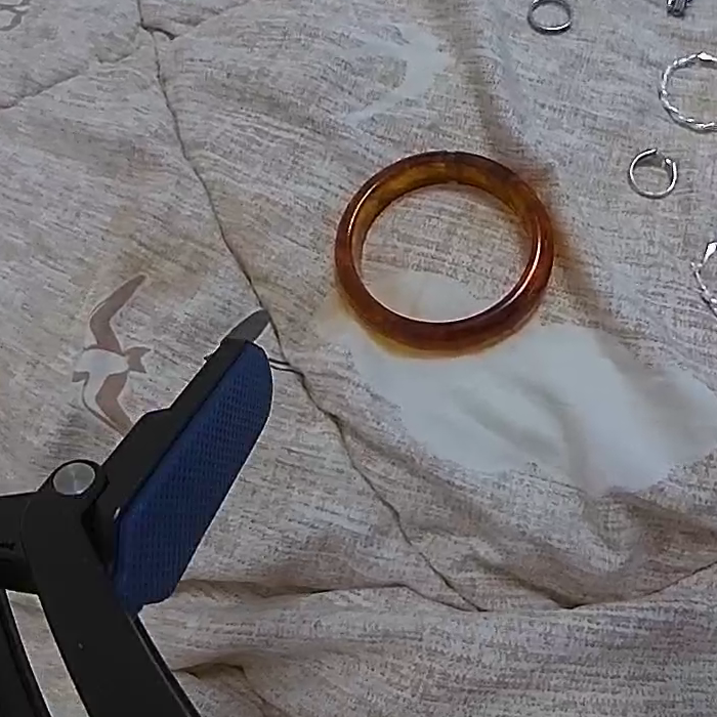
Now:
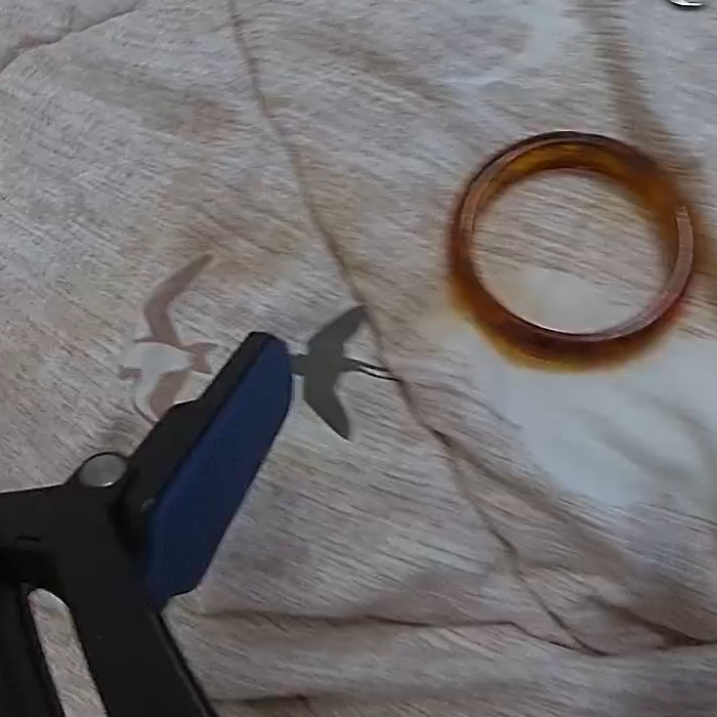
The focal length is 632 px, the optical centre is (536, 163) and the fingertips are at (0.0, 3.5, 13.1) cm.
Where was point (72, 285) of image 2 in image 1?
[35, 310]
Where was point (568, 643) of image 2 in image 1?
[457, 603]
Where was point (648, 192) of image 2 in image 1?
[511, 199]
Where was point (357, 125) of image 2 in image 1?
[260, 160]
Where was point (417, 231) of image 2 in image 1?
[309, 246]
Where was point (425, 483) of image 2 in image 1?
[319, 456]
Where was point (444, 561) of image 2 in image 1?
[338, 524]
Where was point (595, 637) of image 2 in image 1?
[481, 597]
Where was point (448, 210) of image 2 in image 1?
[335, 227]
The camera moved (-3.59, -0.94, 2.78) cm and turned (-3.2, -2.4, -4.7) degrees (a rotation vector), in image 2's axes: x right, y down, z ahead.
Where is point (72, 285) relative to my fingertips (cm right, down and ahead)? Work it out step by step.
Same point in image 1: (35, 310)
Lens distortion: too large to triangulate
Estimated depth ≈ 15.9 cm
Right of the camera ≈ -14.8 cm
Down from the camera ≈ 3.9 cm
Offset = (right, down, depth) − fingertips = (-14.8, 3.9, 15.9) − (0.0, 3.5, 13.1) = (-14.8, 0.4, 2.8) cm
Between the fingers? no
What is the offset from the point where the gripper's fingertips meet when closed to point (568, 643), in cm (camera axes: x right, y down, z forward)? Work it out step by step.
Same point in image 1: (457, 603)
Lens distortion: too large to triangulate
Estimated depth ≈ 13.7 cm
Right of the camera ≈ 0.9 cm
Down from the camera ≈ 13.2 cm
Offset = (right, down, depth) − fingertips = (0.9, 13.2, 13.7) − (0.0, 3.5, 13.1) = (0.9, 9.7, 0.6) cm
Between the fingers? no
